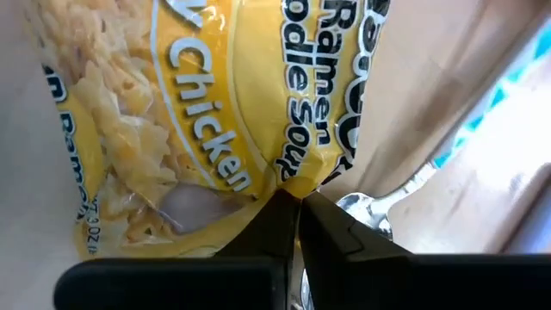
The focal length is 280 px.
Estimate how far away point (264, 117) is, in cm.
8.9
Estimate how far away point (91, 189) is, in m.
0.089
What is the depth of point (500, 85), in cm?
13.7
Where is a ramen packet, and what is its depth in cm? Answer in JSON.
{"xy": [207, 87], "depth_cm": 8.5}
